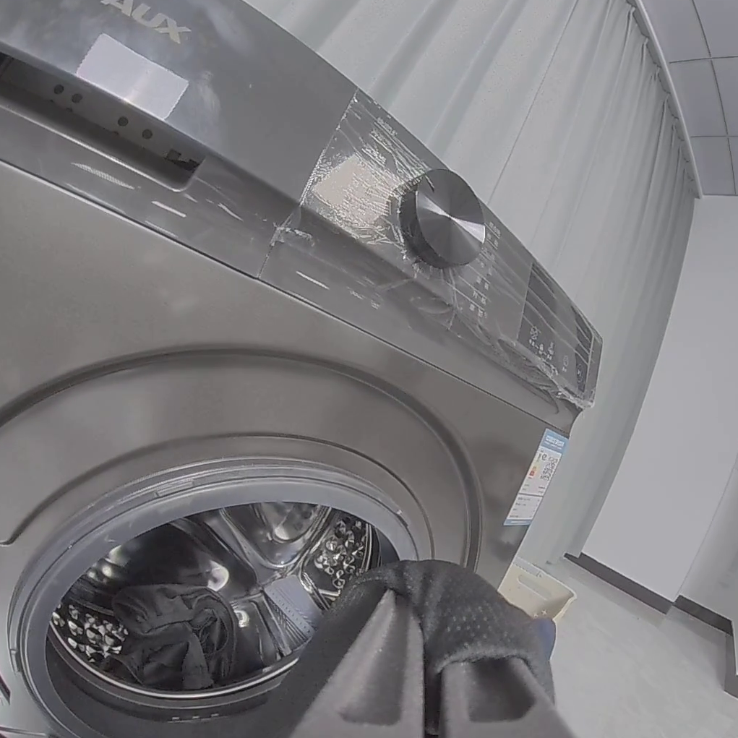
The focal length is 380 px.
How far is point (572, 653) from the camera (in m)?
1.167
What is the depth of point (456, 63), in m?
0.787
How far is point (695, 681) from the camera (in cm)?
109.0
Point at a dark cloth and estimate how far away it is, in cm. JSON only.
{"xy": [179, 646], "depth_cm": 30.3}
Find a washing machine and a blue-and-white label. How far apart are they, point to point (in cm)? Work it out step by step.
Washing machine: pixel (155, 311), depth ≈ 14.0 cm
Blue-and-white label: pixel (550, 449), depth ≈ 38.9 cm
Gap in the image plane ≈ 27.3 cm
Depth gap = 38.9 - 14.0 = 24.9 cm
Distance = √(gap in the image plane² + depth gap²) = √(27.3² + 24.9²) = 36.9 cm
